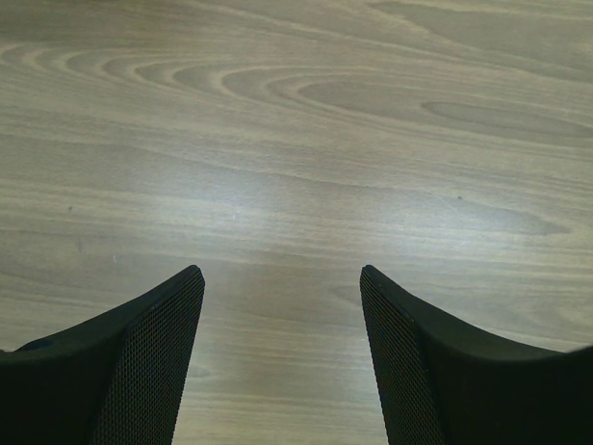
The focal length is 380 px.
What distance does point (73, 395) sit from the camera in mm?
63

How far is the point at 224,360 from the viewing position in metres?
0.267

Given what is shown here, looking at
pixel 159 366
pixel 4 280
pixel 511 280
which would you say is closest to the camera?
pixel 159 366

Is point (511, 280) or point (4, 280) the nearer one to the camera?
point (4, 280)

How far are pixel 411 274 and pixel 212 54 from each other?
0.724ft

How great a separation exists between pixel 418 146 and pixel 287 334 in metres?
0.171

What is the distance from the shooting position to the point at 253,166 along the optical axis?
0.277m

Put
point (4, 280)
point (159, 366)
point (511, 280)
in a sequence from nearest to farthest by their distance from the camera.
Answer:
point (159, 366), point (4, 280), point (511, 280)

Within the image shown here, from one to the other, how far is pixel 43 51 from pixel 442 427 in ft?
1.091

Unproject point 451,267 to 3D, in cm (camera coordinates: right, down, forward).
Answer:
(11.7, 3.4, 28.3)

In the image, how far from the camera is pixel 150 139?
27.2cm

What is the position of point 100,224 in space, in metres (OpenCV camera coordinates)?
(-0.139, 0.002, 0.266)

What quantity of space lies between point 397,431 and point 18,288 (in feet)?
0.901

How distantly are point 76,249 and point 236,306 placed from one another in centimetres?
12.0

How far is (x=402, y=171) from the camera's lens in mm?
285

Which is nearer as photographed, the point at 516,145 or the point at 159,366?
the point at 159,366

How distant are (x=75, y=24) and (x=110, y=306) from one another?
206 millimetres

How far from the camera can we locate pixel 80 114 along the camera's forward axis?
27.0 cm

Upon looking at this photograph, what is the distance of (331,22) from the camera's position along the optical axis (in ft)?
0.944

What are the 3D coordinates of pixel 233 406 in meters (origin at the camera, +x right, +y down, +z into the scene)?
(-0.045, 0.132, 0.265)

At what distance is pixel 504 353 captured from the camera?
0.065 metres

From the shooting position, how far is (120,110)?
27.2 cm

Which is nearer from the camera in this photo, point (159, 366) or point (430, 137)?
point (159, 366)
